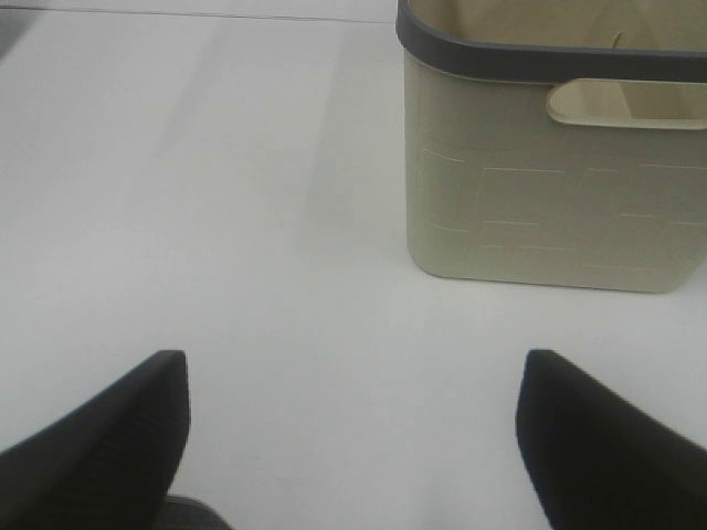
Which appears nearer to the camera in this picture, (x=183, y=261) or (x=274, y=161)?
(x=183, y=261)

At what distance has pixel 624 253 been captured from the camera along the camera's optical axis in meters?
0.374

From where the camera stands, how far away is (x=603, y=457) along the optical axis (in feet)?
0.284

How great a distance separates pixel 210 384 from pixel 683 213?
0.319m

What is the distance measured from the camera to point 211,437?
35.2cm

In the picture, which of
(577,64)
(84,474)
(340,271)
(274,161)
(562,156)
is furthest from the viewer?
(274,161)

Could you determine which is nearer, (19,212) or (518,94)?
(518,94)

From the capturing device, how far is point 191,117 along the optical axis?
0.554 m

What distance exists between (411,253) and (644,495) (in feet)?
1.173

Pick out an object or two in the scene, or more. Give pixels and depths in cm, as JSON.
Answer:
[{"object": "table", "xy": [222, 166], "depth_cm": 50.9}, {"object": "beige basket", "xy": [530, 211], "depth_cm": 34.9}]

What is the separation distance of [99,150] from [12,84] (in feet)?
0.526

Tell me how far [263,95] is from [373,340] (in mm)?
309

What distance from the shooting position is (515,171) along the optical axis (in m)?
0.322

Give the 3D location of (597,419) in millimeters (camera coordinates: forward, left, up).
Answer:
(89, -39, -28)

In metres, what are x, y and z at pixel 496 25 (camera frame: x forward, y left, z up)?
(0.569, -0.146, 0.225)

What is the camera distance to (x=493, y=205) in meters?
0.348

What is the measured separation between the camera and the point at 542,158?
31.2 cm

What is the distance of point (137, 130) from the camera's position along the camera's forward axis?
0.541 m
